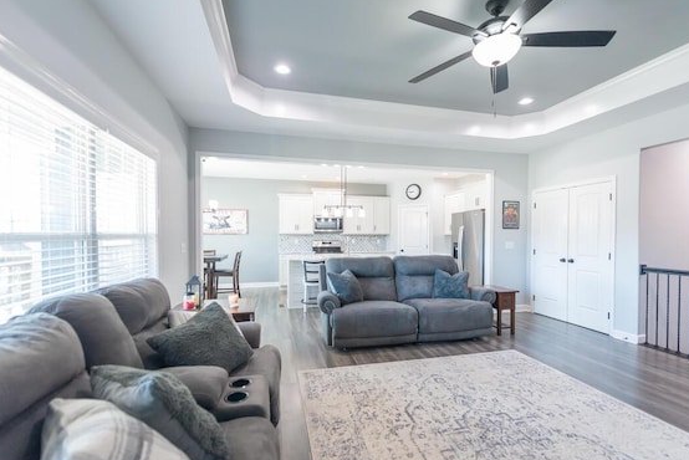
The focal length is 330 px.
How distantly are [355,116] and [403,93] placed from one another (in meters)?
0.64

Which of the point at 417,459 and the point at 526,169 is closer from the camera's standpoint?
the point at 417,459

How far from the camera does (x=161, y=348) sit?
1.75 meters

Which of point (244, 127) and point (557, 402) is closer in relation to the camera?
point (557, 402)

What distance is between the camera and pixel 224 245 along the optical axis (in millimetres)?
8169

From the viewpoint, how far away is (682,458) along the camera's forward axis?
1790mm

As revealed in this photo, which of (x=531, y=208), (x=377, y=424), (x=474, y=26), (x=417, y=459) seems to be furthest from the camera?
(x=531, y=208)

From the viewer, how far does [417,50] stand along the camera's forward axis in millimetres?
2986

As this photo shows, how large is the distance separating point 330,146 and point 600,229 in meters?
3.79

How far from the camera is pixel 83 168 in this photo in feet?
6.64

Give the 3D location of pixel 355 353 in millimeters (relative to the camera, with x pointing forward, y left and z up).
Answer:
(3537, -118, -1338)

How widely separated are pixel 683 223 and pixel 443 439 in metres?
4.29

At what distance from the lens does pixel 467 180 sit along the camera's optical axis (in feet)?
24.1

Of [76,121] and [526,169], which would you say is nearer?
[76,121]

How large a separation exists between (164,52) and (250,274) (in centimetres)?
624

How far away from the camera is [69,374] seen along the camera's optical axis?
3.46 ft

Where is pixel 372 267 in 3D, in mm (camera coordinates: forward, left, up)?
(4411, -379, -511)

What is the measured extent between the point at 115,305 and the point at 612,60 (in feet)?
14.5

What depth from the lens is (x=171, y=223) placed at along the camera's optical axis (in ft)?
11.6

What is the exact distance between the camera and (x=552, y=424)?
2.13 metres

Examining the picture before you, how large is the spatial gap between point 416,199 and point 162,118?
5.88 meters

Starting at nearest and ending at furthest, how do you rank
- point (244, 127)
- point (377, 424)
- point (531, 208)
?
point (377, 424) < point (244, 127) < point (531, 208)

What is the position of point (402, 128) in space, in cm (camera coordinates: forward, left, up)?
(433, -75, 130)
